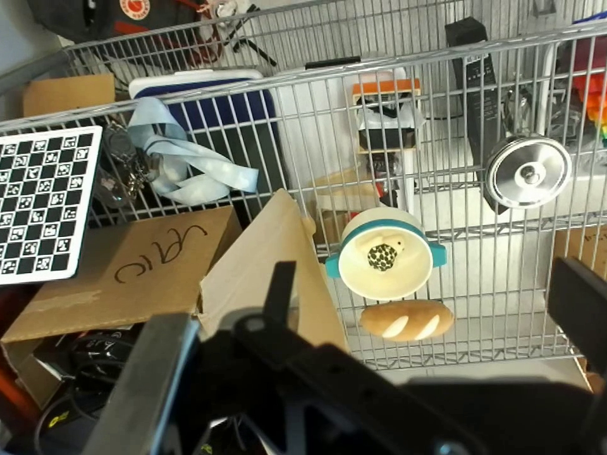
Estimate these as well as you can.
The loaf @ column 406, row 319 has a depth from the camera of 73.4 centimeters.
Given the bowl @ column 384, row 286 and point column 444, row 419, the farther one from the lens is the bowl @ column 384, row 286.
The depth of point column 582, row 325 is 13.3 centimeters.
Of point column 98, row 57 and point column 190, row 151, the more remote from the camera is point column 98, row 57.
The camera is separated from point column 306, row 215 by 66.8 centimeters.
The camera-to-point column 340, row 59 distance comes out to 104.5 centimeters.
